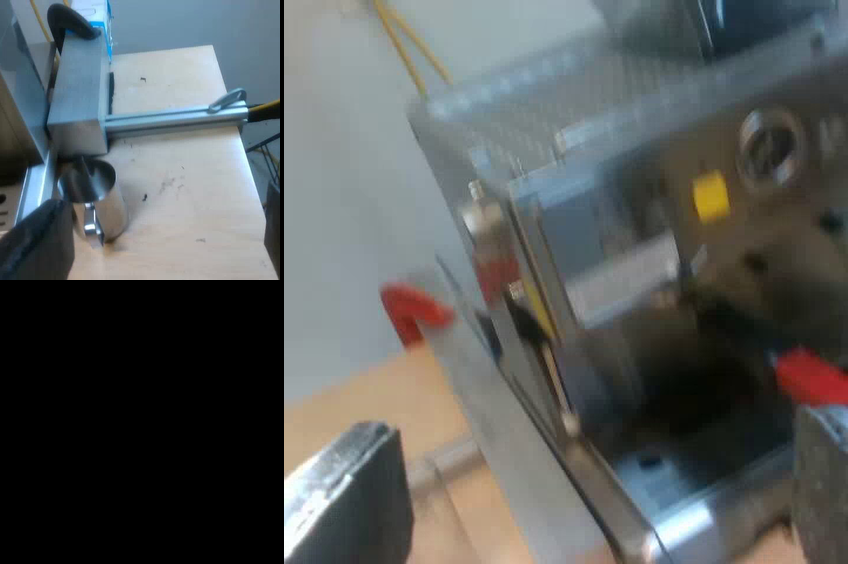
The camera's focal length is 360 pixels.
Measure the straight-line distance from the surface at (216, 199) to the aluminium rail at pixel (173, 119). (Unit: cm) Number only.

16.1

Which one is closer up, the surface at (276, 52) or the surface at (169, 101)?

surface at (169, 101)

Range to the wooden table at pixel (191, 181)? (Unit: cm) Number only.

53.7

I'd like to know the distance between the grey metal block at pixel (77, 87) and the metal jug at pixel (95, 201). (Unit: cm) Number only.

25.0

